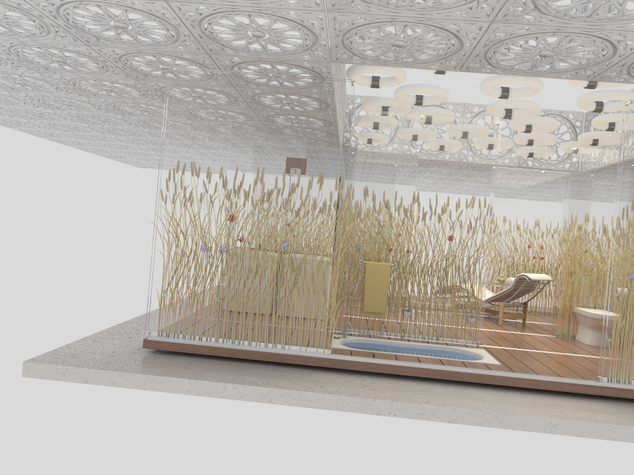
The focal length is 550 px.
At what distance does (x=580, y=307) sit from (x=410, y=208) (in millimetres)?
3025

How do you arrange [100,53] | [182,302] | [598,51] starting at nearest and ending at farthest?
[598,51] < [182,302] < [100,53]

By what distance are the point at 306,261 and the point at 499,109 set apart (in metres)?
4.21

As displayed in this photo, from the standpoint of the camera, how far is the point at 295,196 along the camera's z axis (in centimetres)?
520

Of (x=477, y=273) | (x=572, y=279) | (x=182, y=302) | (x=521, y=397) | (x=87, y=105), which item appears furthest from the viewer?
(x=87, y=105)

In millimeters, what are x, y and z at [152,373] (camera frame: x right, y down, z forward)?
(-1392, 1156, 4648)

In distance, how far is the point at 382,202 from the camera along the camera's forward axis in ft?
21.0

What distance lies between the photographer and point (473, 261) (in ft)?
20.8

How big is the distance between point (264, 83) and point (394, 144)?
1.86 metres

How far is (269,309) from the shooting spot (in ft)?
17.1

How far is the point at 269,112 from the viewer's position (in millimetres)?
5204

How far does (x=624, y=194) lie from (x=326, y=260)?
279 cm

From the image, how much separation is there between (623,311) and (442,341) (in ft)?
6.46

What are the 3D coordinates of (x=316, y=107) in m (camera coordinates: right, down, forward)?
(0.00, -1.22, 5.18)

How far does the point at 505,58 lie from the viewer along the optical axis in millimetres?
4744

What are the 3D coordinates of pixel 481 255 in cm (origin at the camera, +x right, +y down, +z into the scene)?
(189, 21, 633)

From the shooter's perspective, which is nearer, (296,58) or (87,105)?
(296,58)

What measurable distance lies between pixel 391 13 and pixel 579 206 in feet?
15.6

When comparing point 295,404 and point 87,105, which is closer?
point 295,404

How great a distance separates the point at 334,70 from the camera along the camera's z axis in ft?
19.6

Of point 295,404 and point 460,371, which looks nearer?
point 295,404

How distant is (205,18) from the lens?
442cm

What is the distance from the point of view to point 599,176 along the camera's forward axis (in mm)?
7452
